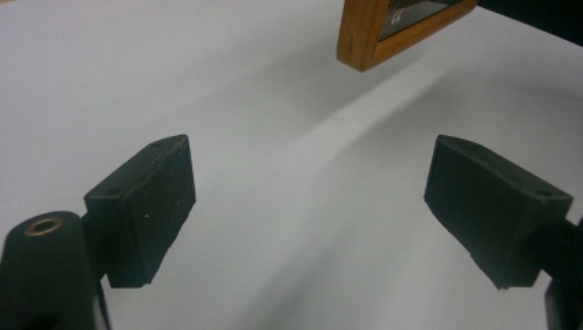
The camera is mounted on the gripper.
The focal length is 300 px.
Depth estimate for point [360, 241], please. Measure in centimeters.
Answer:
Roughly 17.2 centimeters.
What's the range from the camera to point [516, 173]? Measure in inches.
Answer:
Roughly 3.0 inches.
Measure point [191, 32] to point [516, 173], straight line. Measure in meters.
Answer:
Roughly 0.303 meters.
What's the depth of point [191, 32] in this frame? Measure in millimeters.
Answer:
Roughly 297 millimeters.
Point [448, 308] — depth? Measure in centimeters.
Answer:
Roughly 15.3 centimeters.
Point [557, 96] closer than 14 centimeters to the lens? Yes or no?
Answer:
No.
